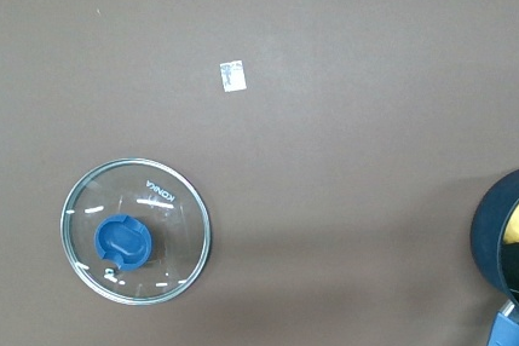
Question: For the lid to have a smaller x coordinate than the handle, which way must the x-axis increase across the image: right or left?
[A] right [B] left
Answer: [A] right

Question: Poking the lid so it moves away from the image's vertical centre line: right or left side?
[A] left [B] right
Answer: [B] right

Question: A person stands in front of the camera, facing it. Which of their hands, right or left, is farther from the handle?
[A] right [B] left
Answer: [A] right

Question: If you index the photo as a matrix with rows counted from the top, does the handle sit in a later row than the lid?
[A] yes [B] no
Answer: [A] yes

Question: If someone viewed this photo upside down, would the handle look lower than the lid to them?
[A] yes [B] no
Answer: [B] no

